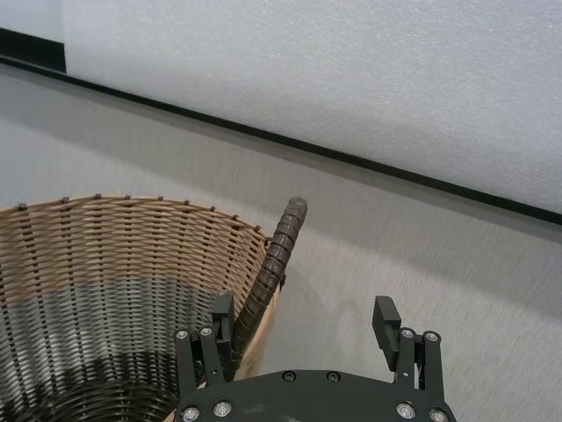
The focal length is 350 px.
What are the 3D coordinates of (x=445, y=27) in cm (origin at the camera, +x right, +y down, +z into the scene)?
(16.8, -18.9, 35.1)

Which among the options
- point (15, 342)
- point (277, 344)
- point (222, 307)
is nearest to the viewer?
point (222, 307)

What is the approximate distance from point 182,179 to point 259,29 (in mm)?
270

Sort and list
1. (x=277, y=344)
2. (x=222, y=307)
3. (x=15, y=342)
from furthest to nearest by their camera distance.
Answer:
(x=277, y=344)
(x=15, y=342)
(x=222, y=307)

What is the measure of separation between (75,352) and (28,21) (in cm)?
54.1

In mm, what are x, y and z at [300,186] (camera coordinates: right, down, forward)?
(28, -38, 501)

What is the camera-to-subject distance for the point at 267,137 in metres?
0.463

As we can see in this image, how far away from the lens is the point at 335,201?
486 millimetres

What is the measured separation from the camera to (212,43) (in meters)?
0.455

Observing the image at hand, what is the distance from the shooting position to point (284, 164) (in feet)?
1.638

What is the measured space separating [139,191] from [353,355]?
46.9cm

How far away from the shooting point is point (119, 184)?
0.643 m

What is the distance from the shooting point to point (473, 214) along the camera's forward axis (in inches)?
16.60

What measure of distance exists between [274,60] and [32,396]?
538mm

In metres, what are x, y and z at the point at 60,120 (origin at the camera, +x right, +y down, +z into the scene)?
(-0.420, -0.175, 0.653)

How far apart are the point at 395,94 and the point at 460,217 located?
0.172m

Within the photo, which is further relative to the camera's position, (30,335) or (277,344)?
(277,344)

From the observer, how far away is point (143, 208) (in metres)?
0.460

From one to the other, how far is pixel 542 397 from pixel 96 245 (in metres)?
0.630

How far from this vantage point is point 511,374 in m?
0.469

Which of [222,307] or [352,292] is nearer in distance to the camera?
[222,307]

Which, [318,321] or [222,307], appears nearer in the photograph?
[222,307]

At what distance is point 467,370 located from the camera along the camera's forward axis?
0.492 metres
